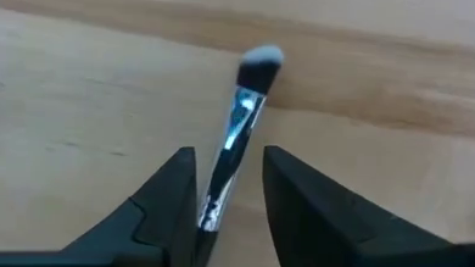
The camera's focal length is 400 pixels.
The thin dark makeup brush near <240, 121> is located 1.3cm from the end effector's fingertips.
